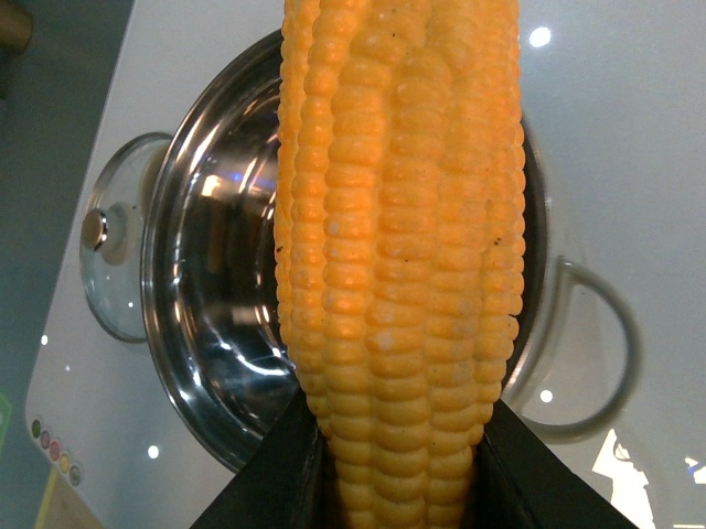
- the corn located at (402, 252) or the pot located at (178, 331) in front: corn
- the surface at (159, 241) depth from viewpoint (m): 0.27
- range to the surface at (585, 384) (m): 0.26
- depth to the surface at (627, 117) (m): 0.27
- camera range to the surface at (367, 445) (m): 0.07
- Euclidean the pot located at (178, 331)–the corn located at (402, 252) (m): 0.25
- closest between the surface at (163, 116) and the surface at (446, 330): surface at (446, 330)
